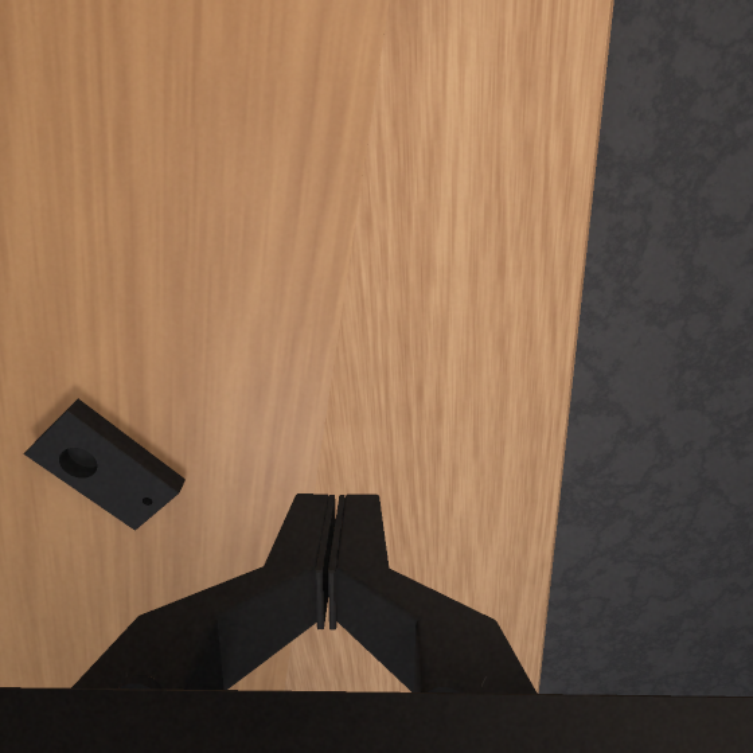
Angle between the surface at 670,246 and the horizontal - 0 degrees
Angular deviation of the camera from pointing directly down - 27 degrees
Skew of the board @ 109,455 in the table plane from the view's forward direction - 39 degrees
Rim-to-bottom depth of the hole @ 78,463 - 0.9 cm
